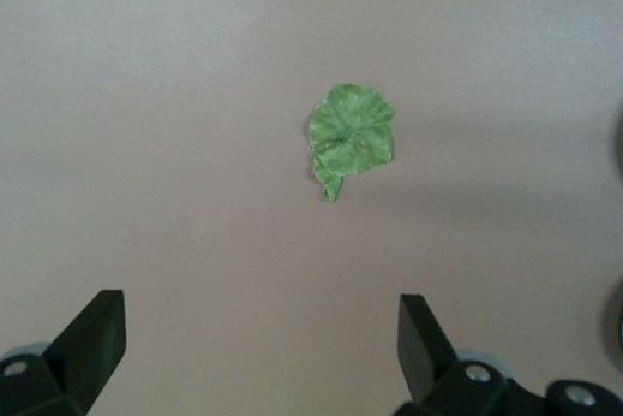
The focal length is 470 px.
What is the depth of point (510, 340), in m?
0.61
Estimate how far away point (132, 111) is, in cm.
58.3
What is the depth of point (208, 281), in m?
0.61
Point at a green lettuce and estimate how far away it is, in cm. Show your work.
Location: (351, 124)
Opposite edges: (309, 142), (391, 144)
Size in pixels = sqrt((391 - 309)^2 + (144 - 142)^2) = 82 px
True size ≈ 9.9 cm
Distance from the camera = focal length * true size / size in pixels = 470 * 9.9 / 82 = 56.7 cm
